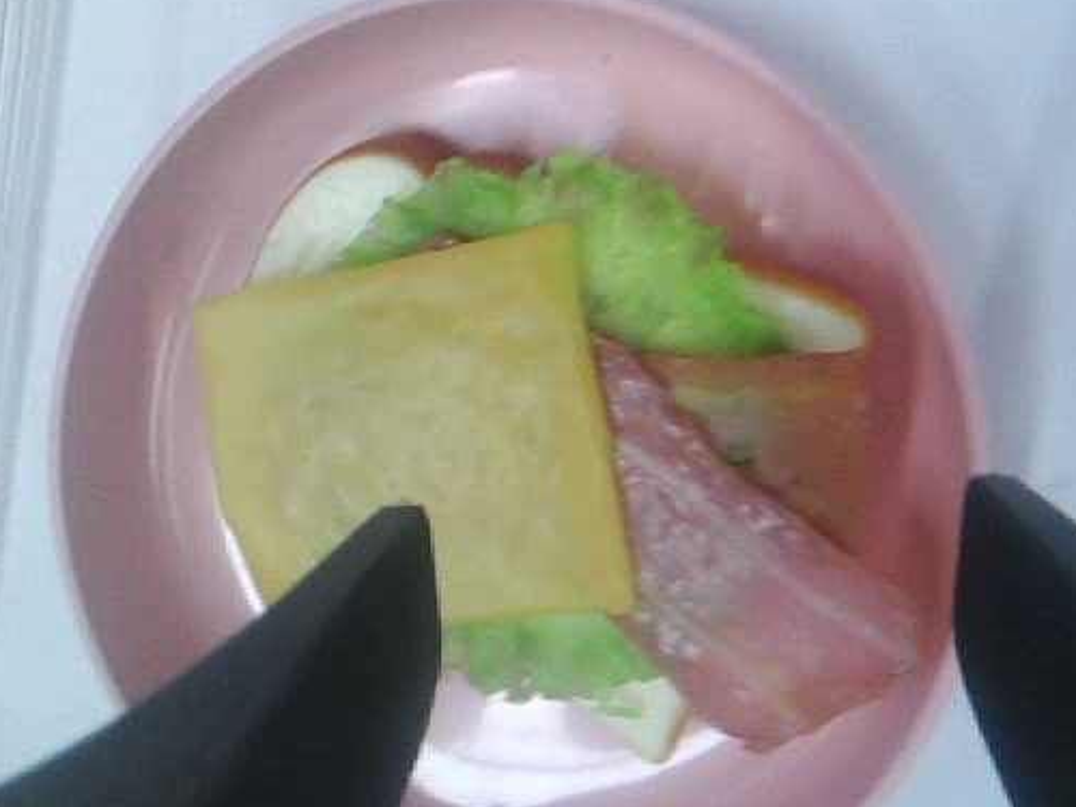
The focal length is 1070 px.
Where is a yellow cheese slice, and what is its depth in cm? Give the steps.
Location: (429, 381)
Endpoints: (221, 487), (604, 415)
Size in the image = √((604 − 221)² + (487 − 415)²) = 390 px
True size ≈ 8.8 cm
Depth = focal length × true size / size in the image = 1070 × 8.8 / 390 = 24.1 cm
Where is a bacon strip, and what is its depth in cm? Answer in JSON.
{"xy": [777, 635], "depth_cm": 22.1}
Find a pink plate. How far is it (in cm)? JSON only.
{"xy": [506, 65], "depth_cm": 24.4}
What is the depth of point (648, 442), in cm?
22.0
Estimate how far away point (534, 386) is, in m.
0.223
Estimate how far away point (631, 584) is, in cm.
22.7
